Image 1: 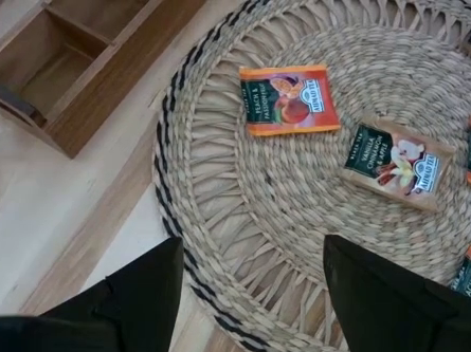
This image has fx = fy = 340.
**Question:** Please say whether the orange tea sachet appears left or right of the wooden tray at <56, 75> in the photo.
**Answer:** Right.

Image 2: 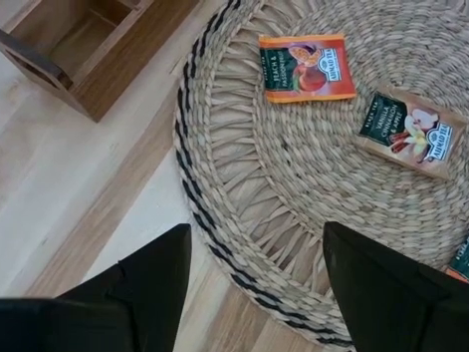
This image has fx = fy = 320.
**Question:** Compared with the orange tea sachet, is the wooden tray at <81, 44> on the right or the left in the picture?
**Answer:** Left.

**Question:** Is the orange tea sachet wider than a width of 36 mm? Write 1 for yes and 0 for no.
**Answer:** 1

